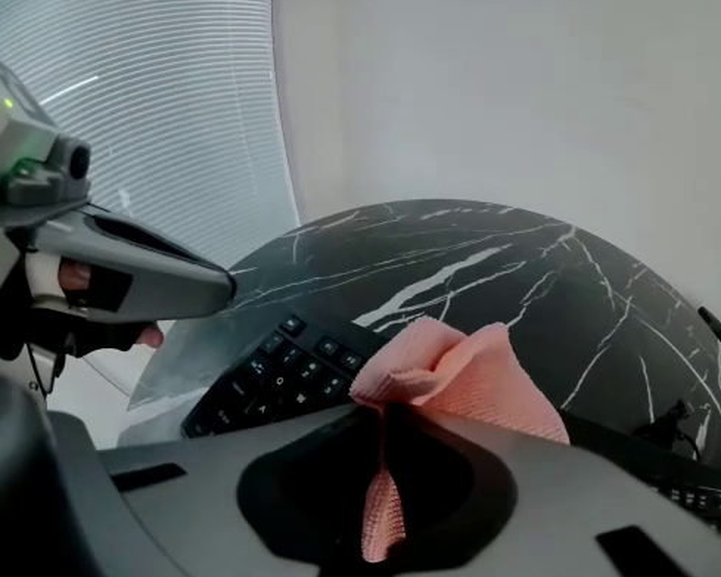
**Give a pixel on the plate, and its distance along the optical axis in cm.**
Can't see any plate

